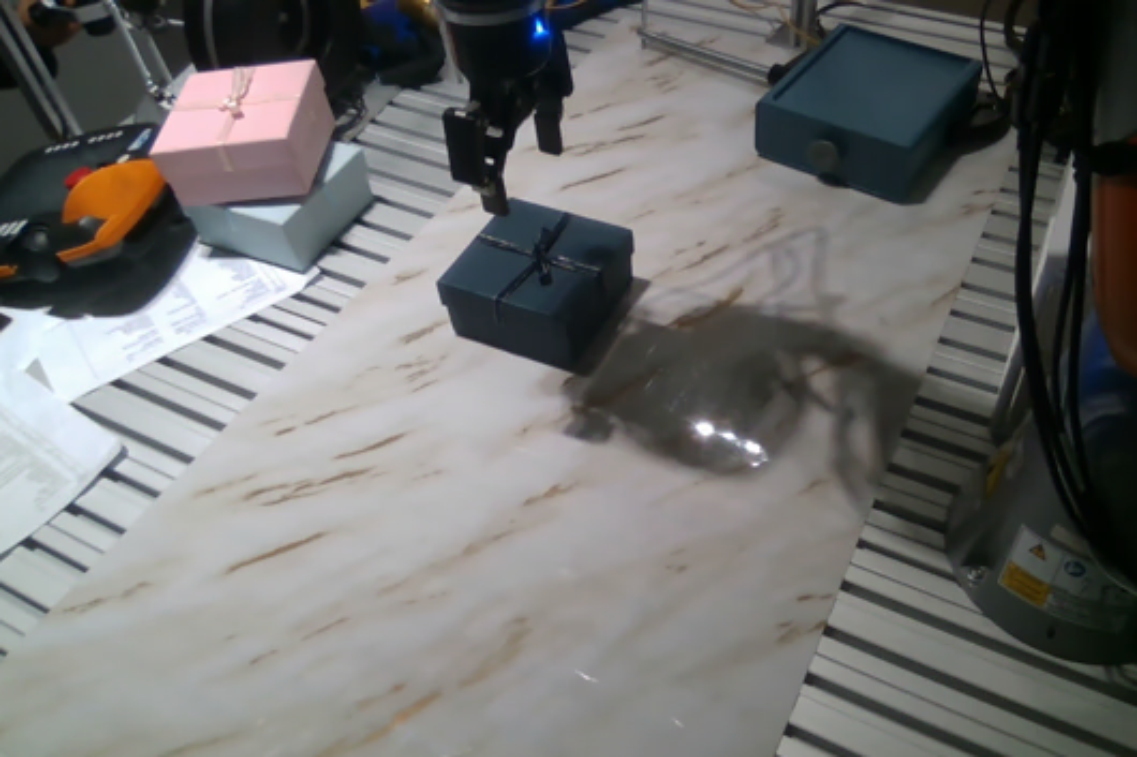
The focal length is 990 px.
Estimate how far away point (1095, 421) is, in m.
0.672
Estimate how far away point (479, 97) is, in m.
0.745
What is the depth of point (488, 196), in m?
0.789
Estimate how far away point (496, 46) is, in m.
0.707
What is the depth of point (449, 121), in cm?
73.0
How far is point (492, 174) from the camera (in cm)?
77.0
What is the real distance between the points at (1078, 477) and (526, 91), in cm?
49.9
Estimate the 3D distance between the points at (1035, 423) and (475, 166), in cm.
45.3
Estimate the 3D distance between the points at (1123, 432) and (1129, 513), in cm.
5.5
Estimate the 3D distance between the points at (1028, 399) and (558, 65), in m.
0.455
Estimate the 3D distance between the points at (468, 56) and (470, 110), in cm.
3.8
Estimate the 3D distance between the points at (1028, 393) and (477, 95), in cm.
46.5
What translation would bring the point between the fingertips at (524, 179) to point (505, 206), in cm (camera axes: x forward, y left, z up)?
-3.7, 1.1, -3.0
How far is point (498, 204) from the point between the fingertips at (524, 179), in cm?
5.1
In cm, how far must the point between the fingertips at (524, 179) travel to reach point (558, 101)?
7.0
